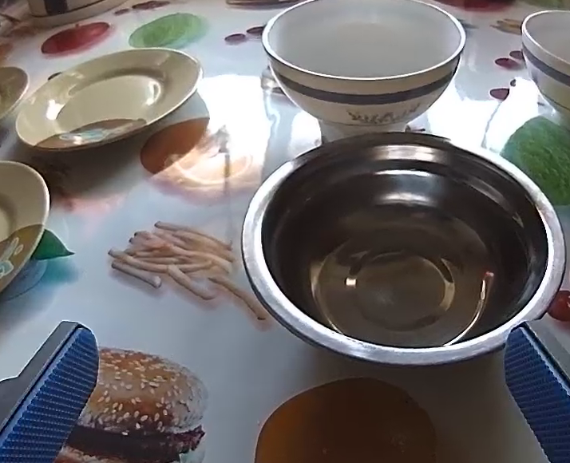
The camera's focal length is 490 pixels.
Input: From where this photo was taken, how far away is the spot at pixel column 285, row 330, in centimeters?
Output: 20.6
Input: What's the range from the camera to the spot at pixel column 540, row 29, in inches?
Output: 11.2
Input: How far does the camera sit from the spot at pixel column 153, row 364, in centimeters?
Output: 19.8
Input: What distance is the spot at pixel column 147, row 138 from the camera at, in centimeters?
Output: 32.0
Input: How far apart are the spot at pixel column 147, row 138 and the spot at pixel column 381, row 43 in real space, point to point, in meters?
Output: 0.166
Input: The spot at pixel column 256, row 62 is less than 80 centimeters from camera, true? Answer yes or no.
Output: yes
